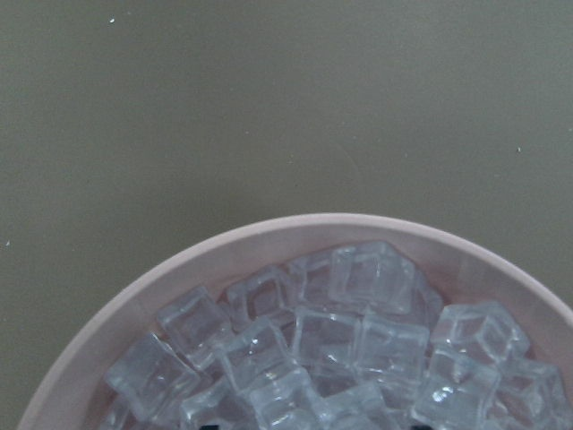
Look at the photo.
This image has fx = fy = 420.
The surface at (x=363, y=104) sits 23.6 cm from the camera.
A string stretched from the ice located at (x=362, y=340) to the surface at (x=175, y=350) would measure 6.9 cm.
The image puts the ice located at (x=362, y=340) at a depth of 15.0 cm.
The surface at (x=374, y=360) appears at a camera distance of 14.9 cm.
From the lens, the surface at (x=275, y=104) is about 23.6 cm away.
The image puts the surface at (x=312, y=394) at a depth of 14.5 cm.
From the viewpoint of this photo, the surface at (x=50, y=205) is 22.7 cm away.
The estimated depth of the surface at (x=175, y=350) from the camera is 15.5 cm.
